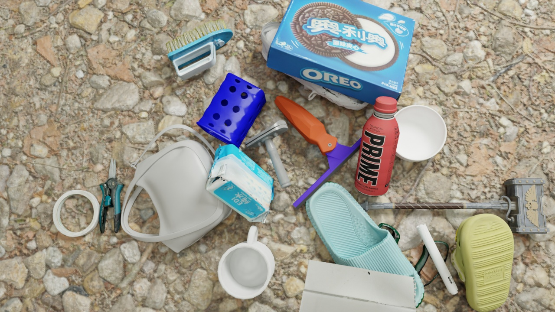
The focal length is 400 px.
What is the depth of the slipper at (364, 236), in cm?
71.0
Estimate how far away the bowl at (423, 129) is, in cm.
74.4
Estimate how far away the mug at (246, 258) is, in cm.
71.7
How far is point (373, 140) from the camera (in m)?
0.667
